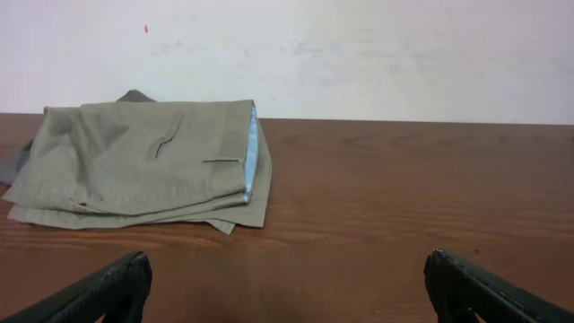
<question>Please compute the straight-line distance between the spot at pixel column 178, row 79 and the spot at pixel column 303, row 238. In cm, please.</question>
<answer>Straight-line distance, the spot at pixel column 178, row 79 to the spot at pixel column 303, row 238: 38.9 centimeters.</answer>
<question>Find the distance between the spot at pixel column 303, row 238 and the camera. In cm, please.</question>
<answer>From the viewpoint of this photo, the spot at pixel column 303, row 238 is 33.1 centimeters away.</answer>
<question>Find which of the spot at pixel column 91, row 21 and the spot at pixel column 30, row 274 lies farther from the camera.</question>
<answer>Depth comparison of the spot at pixel column 91, row 21 and the spot at pixel column 30, row 274: the farther is the spot at pixel column 91, row 21.</answer>
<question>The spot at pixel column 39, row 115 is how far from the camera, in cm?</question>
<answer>From the viewpoint of this photo, the spot at pixel column 39, row 115 is 55.6 centimeters away.</answer>
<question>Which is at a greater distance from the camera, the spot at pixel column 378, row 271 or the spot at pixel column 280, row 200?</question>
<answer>Out of the spot at pixel column 378, row 271 and the spot at pixel column 280, row 200, the one further from the camera is the spot at pixel column 280, row 200.</answer>
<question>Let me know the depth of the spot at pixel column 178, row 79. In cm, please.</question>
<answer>Measured from the camera, the spot at pixel column 178, row 79 is 54.1 centimeters away.</answer>
